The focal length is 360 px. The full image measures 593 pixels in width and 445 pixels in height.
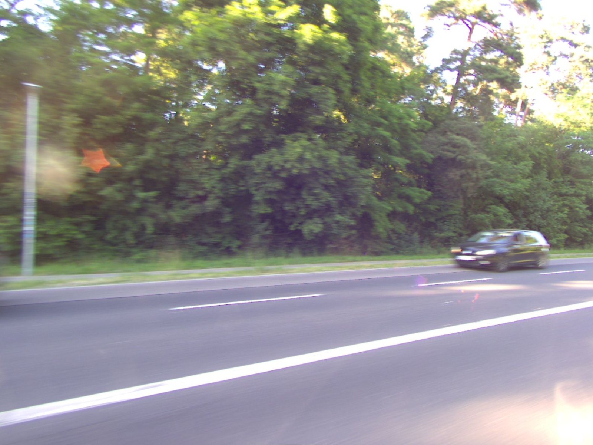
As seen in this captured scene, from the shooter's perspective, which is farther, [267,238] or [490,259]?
[267,238]

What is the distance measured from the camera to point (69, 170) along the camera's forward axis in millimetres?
13558

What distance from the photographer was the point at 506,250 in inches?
520

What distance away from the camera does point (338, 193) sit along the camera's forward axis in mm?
16863

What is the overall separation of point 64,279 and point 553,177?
36767 mm

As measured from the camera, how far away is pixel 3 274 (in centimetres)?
539

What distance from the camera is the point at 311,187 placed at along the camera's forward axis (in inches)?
617

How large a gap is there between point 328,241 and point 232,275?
10.2m

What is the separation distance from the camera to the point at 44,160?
41.0 ft

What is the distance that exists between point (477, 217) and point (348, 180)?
12.8 m

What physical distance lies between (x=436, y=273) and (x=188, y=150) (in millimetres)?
10940

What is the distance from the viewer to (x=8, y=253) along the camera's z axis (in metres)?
5.44

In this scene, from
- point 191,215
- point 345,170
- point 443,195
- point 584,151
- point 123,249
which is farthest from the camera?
point 584,151

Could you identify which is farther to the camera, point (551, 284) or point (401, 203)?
point (401, 203)

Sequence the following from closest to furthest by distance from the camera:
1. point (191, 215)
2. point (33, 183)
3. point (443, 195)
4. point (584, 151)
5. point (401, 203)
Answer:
1. point (33, 183)
2. point (191, 215)
3. point (401, 203)
4. point (443, 195)
5. point (584, 151)

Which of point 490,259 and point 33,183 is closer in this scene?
point 33,183

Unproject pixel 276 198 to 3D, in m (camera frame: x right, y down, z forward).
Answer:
(-0.89, -1.02, 16.04)

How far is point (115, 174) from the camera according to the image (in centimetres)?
1470

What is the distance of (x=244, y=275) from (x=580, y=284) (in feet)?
30.3

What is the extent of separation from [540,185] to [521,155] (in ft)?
9.45

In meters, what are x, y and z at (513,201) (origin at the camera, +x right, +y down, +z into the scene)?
(17.14, -1.60, 28.91)

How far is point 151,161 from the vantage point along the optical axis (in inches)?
583

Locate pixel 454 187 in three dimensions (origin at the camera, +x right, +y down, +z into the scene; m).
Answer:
(10.50, -2.22, 24.32)
